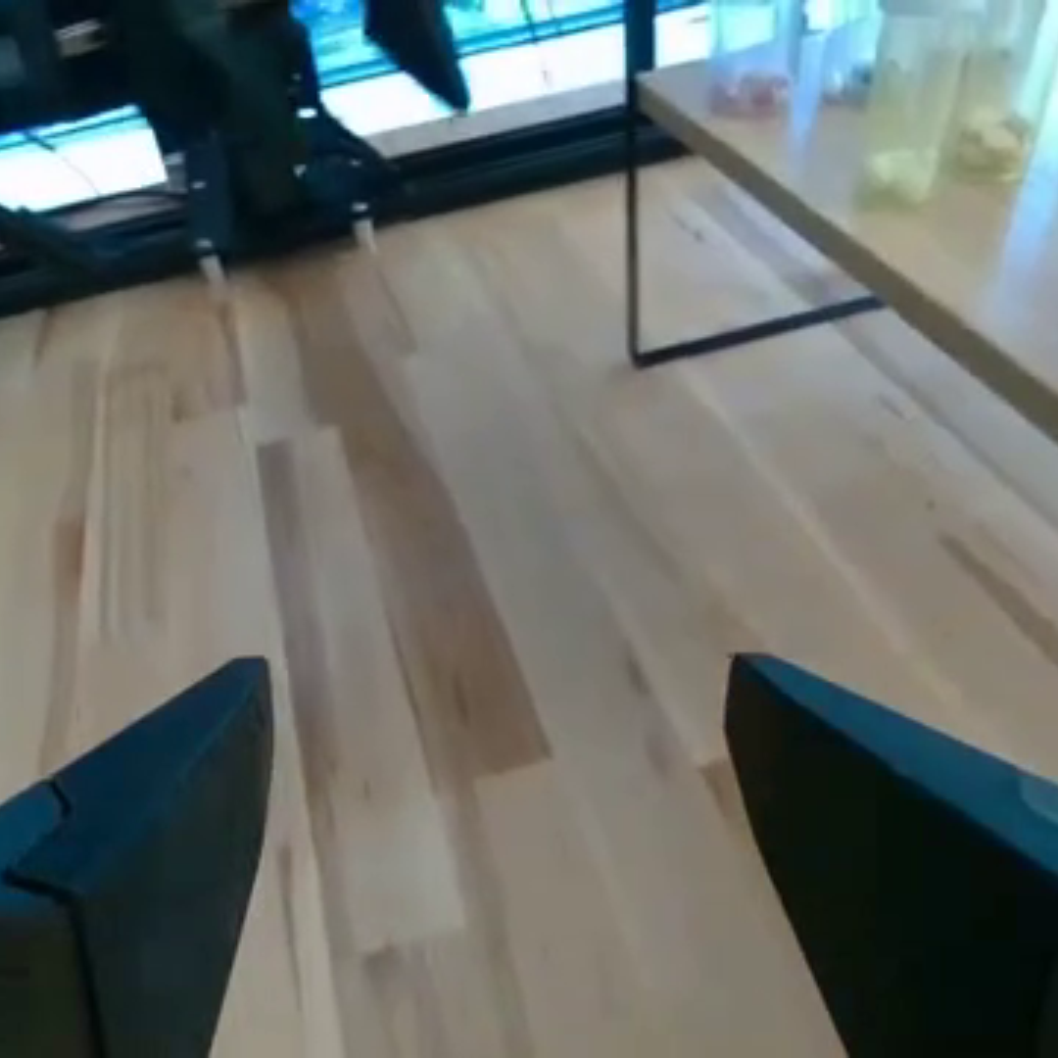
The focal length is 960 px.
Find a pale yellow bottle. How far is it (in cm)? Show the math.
Location: (912, 113)
Opposite edges: (872, 95), (953, 107)
Size in pixels = sqrt((953 - 872)^2 + (107 - 95)^2) = 82 px
True size ≈ 2.4 cm
Depth = focal length * true size / size in pixels = 960 * 2.4 / 82 = 28.1 cm
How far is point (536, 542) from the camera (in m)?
0.415
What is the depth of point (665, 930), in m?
0.285
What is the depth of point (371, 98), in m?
0.824
